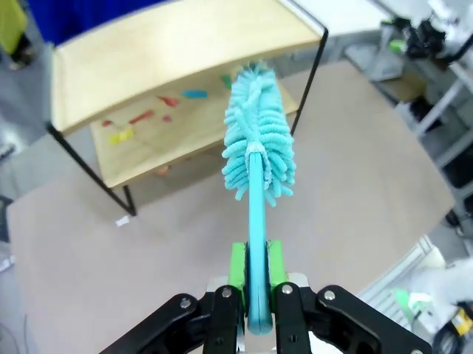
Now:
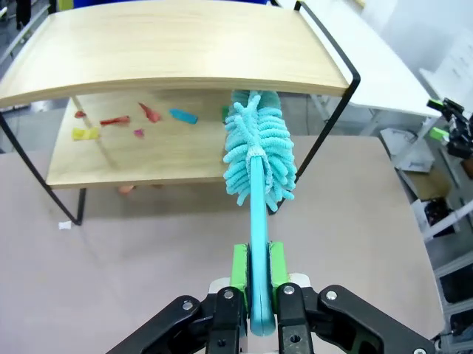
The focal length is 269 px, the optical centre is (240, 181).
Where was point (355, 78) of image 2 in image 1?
[325, 30]
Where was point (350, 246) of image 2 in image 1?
[354, 154]
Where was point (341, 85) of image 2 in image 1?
[315, 39]
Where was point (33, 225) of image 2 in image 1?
[93, 234]
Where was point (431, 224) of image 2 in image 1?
[418, 121]
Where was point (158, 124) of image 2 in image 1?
[178, 107]
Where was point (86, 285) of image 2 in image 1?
[162, 260]
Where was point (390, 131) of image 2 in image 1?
[354, 48]
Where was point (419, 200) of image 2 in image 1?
[401, 103]
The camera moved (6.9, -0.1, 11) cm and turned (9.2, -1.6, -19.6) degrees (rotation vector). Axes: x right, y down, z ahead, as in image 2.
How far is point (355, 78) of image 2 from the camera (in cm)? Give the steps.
In image 1: (325, 30)
Lens distortion: too large to triangulate
Estimated depth ≈ 25.5 cm
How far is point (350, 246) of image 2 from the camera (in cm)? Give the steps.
In image 1: (354, 154)
Lens distortion: too large to triangulate
Estimated depth ≈ 55.3 cm
